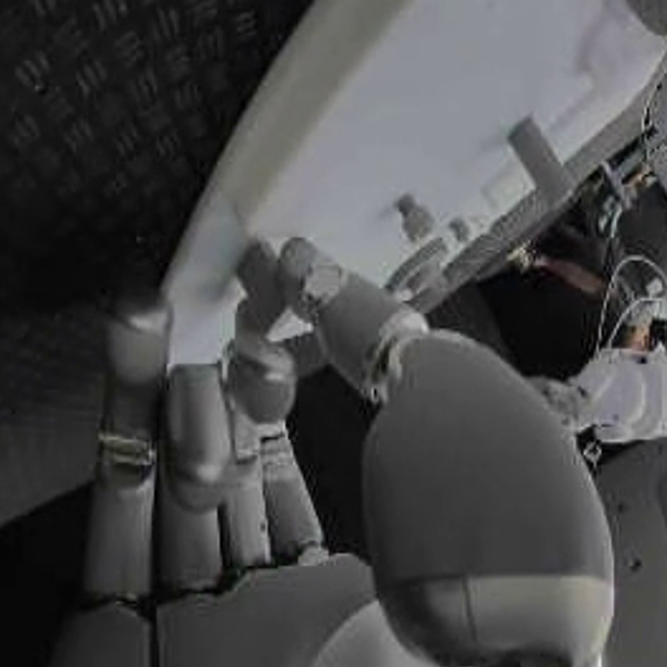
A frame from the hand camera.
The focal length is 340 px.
<question>What's the camera depth reading for the surface at (x=56, y=458)? Use a full sentence.</question>
<answer>From the look of it, the surface at (x=56, y=458) is 15.8 cm from the camera.</answer>
<question>distance from the surface at (x=241, y=205) to the surface at (x=31, y=468)? Use a full sentence.</question>
<answer>From the surface at (x=241, y=205) to the surface at (x=31, y=468) it is 18.2 cm.</answer>
<question>The surface at (x=241, y=127) — depth? Use a full sentence.</question>
<answer>The surface at (x=241, y=127) lies at roughly 8.0 cm from the camera.</answer>
<question>In this image, is the surface at (x=221, y=107) over 19 cm away from the camera? (Y/N)</question>
<answer>N</answer>
<question>How far back from the lens is the surface at (x=342, y=445)? Use a full sentence.</question>
<answer>The surface at (x=342, y=445) appears at a camera distance of 101.7 cm.</answer>
